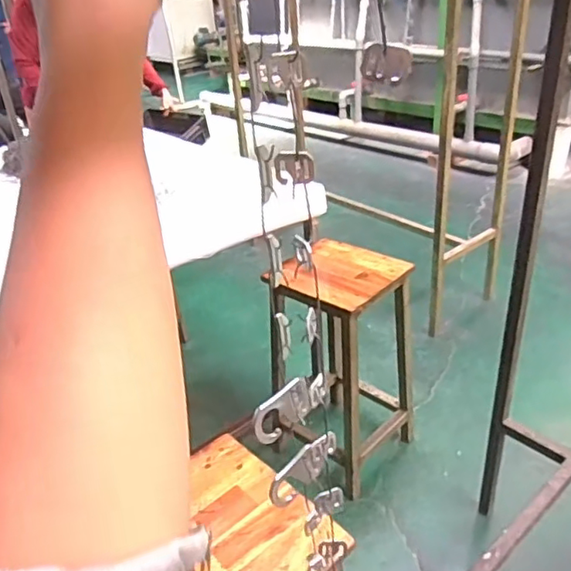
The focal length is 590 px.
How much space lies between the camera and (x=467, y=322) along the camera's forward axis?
96.76 inches

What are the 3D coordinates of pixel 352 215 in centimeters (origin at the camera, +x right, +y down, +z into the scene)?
(32.3, -33.8, 281.6)

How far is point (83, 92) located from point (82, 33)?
20 millimetres

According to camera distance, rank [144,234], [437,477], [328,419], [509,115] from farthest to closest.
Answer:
[509,115]
[328,419]
[437,477]
[144,234]

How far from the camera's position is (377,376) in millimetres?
2356

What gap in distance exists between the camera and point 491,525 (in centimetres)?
159.4

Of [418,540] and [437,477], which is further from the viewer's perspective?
[437,477]

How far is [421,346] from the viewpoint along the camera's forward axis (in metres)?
2.396

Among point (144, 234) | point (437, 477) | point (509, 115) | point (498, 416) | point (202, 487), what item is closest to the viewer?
point (144, 234)

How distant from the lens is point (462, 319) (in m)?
2.491

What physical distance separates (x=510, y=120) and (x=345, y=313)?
133.7 centimetres

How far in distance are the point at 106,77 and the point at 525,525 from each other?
1.259 m

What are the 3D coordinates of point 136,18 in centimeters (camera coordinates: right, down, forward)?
(-5.5, -9.9, 21.6)

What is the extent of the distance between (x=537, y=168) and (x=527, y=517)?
0.700 metres

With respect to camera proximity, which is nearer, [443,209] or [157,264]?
[157,264]

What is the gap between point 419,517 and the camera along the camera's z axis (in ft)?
5.370

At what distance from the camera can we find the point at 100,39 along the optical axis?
0.680 ft

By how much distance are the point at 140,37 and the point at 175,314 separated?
0.108 metres

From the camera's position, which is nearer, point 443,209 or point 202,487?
point 202,487

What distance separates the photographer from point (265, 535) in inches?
34.16

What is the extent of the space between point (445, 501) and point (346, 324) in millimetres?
656

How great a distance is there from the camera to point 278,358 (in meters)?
1.746

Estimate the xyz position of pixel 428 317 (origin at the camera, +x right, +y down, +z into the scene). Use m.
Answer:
(0.602, 0.137, 2.472)
